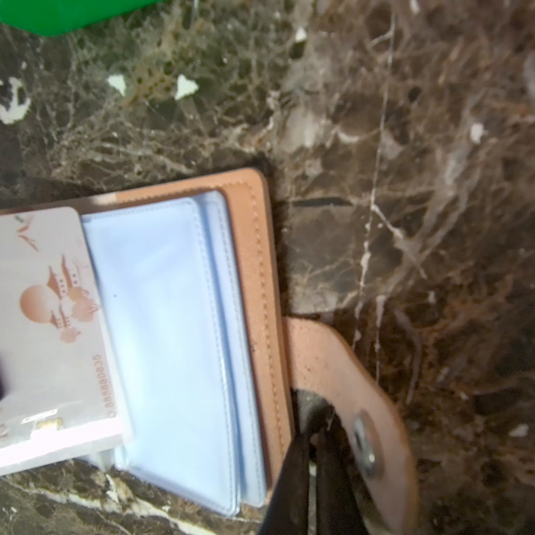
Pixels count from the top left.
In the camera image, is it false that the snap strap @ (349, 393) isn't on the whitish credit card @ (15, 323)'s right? yes
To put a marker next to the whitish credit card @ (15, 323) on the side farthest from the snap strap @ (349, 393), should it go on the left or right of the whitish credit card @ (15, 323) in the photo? left
